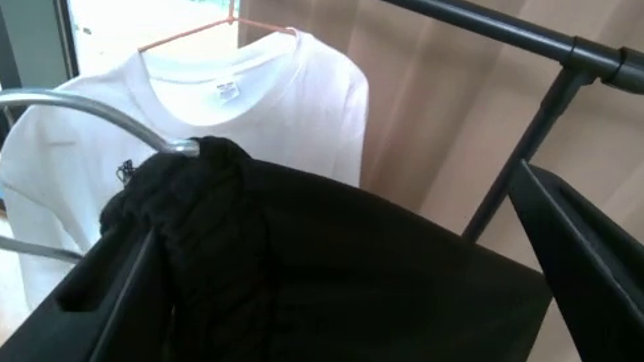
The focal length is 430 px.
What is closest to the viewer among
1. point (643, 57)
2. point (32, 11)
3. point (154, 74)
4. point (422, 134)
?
point (643, 57)

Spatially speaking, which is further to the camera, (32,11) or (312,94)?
(32,11)

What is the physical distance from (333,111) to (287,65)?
9.0 centimetres

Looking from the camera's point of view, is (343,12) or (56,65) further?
(56,65)

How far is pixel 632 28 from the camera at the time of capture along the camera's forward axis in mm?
509

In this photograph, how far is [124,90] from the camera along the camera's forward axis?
1.511 ft

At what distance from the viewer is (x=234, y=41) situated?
527 mm

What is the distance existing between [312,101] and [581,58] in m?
0.339

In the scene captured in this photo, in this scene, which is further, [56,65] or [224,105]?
[56,65]

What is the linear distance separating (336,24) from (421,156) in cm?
25.3

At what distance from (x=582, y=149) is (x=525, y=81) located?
14.6cm

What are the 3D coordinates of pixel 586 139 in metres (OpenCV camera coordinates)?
(0.384, -0.061, 0.615)

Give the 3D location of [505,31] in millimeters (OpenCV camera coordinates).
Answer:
(154, -126, 359)

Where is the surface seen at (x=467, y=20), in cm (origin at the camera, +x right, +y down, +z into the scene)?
(12.4, -13.7, 36.7)

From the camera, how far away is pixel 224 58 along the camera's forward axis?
0.531 metres

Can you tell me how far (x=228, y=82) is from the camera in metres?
0.551

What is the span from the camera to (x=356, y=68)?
600mm

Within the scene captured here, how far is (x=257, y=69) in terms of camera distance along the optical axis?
1.856ft

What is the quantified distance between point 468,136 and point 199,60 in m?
0.411

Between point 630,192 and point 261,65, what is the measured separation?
581 mm

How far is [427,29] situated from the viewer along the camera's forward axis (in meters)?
0.568

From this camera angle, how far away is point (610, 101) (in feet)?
1.876

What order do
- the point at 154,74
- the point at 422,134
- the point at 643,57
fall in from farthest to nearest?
the point at 422,134 → the point at 154,74 → the point at 643,57
